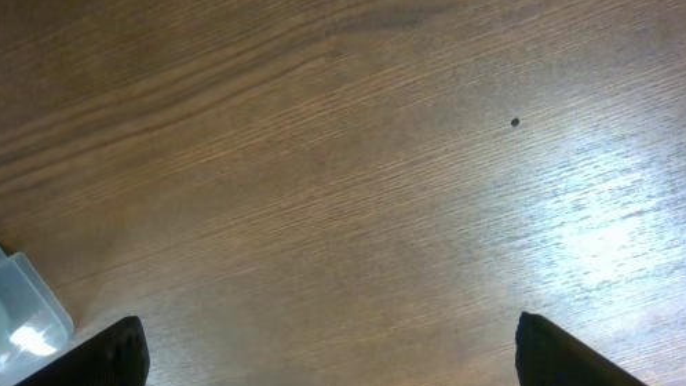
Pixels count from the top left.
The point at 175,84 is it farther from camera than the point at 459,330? no
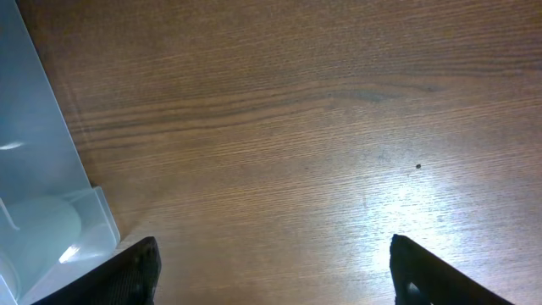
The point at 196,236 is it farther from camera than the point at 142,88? yes
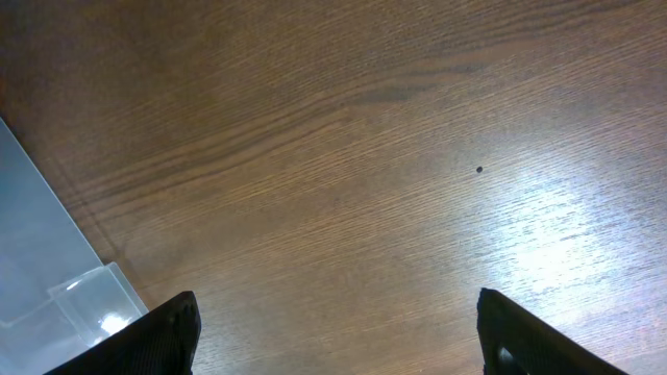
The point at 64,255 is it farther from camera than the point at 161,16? yes
